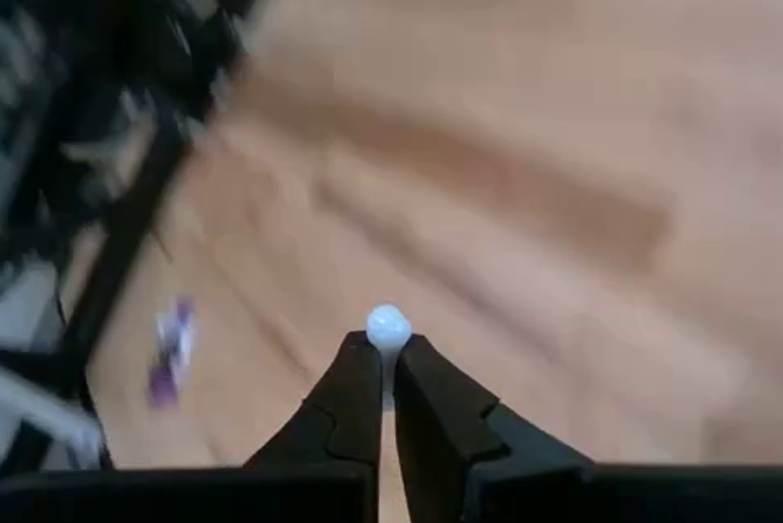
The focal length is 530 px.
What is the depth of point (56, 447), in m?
0.610
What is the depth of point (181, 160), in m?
0.556
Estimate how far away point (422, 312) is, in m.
0.293
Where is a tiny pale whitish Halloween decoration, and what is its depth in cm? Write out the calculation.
Pixel: (168, 372)
Edge pixels: (162, 406), (181, 299)
Apparent size = sqrt((181 - 162)**2 + (406 - 299)**2) = 109 px
True size ~ 9.7 cm
Depth = focal length * true size / apparent size = 530 * 9.7 / 109 = 47.2 cm
